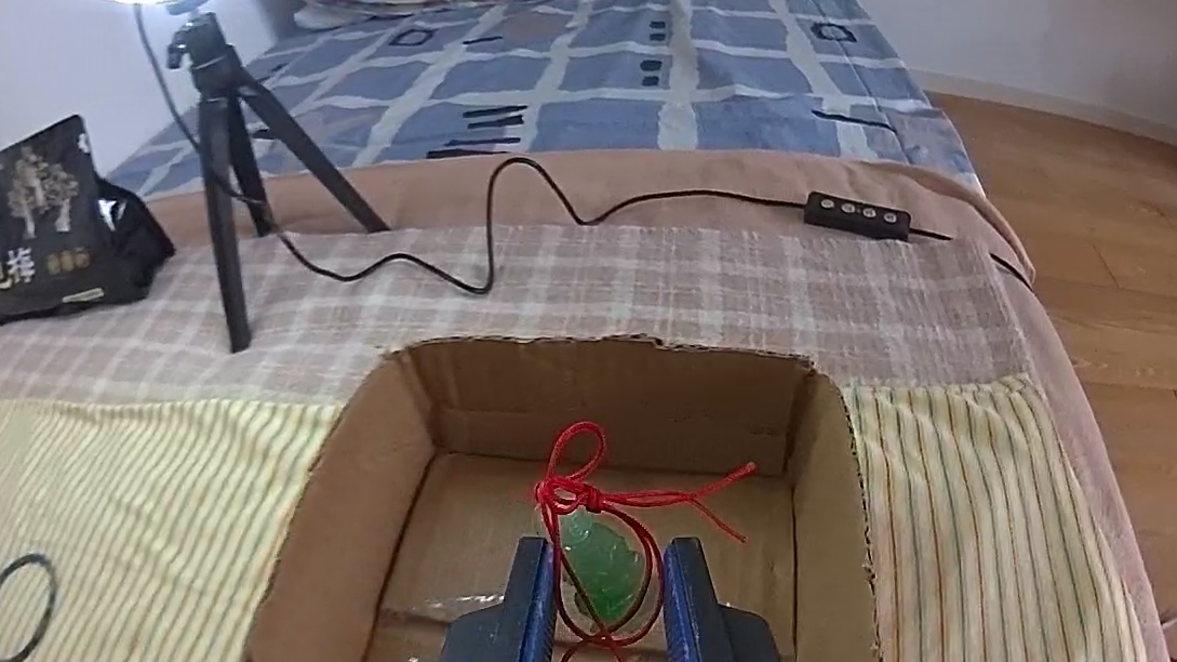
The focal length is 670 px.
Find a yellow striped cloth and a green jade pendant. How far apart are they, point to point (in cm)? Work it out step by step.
Yellow striped cloth: at (157, 508), depth ≈ 27.7 cm
Green jade pendant: at (607, 563), depth ≈ 12.2 cm
Gap in the image plane ≈ 23.0 cm
Depth gap = 27.7 - 12.2 = 15.5 cm
Distance = sqrt(gap in the image plane^2 + depth gap^2) = sqrt(23.0^2 + 15.5^2) = 27.7 cm
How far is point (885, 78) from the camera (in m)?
0.636
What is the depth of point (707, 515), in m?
0.251
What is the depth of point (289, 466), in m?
0.291
